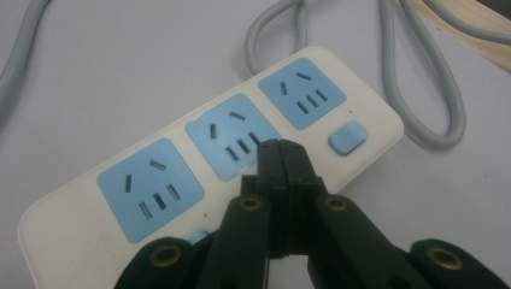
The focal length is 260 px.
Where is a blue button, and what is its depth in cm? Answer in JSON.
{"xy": [348, 137], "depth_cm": 12.2}
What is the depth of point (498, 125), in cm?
16.6
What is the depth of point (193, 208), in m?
0.106
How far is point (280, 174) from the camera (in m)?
0.081
